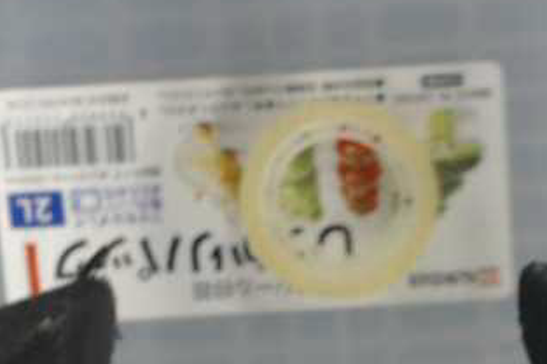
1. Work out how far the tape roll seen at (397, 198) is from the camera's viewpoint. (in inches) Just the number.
9.8
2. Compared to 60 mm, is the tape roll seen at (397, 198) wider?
no
